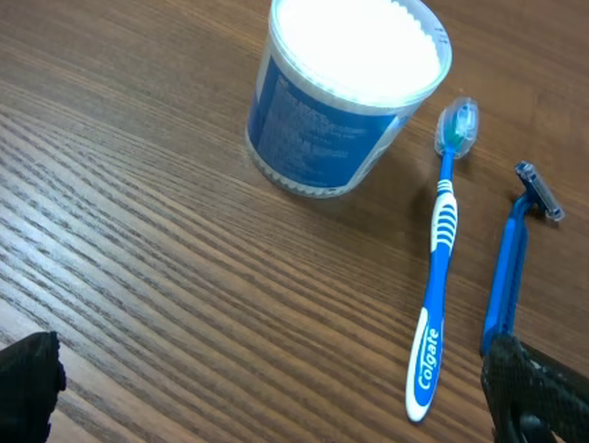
(1) Would the left arm have the shorter reach to the blue razor @ column 538, row 196, if arms stood at the photo's left and right edges?
Solution: no
(2) Suppose a fan blew on the blue razor @ column 538, row 196 from the side that faces away from the centre of the picture. Which way would it get pushed, right or left?
Solution: left
